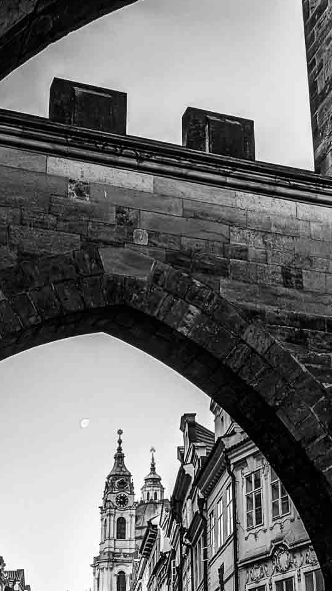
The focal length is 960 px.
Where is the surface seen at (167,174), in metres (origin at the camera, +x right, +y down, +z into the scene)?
(0.02, -1.28, 10.21)

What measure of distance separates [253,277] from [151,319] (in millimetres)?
1277

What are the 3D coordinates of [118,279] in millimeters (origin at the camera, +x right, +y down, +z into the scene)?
(-457, -153, 9446)

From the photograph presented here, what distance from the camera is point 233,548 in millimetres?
20189

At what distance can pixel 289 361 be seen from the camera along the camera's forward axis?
9.68 meters

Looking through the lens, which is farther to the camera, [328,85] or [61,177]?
[328,85]

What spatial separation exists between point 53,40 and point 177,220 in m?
4.17

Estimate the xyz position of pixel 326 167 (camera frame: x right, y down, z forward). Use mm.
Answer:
(1992, -1594, 11913)

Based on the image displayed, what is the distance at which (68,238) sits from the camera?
31.3ft

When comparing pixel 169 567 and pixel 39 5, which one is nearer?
pixel 39 5

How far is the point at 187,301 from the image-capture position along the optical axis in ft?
31.6

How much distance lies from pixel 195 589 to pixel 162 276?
20.7m

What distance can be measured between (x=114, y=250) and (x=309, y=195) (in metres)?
2.47

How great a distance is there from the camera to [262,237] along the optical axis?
10328mm

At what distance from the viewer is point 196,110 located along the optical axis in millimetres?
11247

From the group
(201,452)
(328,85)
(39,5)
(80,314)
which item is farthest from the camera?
(201,452)

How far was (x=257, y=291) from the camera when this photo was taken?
1001 cm

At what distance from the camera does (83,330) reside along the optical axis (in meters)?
9.74

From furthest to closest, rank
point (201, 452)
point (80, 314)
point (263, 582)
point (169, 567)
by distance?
point (169, 567)
point (201, 452)
point (263, 582)
point (80, 314)

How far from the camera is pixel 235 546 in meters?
19.9

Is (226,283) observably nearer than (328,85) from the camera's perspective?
Yes

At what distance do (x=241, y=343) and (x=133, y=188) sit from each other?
1969 millimetres

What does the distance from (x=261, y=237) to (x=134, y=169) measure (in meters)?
1.54
